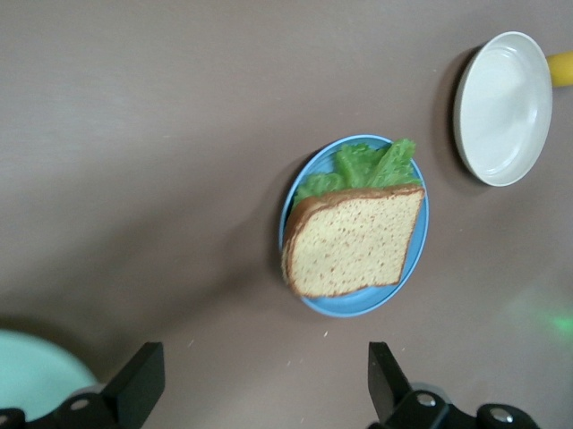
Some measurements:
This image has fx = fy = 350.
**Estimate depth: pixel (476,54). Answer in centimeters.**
41.9 centimeters

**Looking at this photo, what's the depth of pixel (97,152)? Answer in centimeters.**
27.0 centimeters

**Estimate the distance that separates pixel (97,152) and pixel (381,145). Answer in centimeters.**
27.7 centimeters

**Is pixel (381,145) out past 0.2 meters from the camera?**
yep

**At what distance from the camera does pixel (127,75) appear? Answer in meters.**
0.272 meters

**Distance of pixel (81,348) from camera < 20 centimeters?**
nope

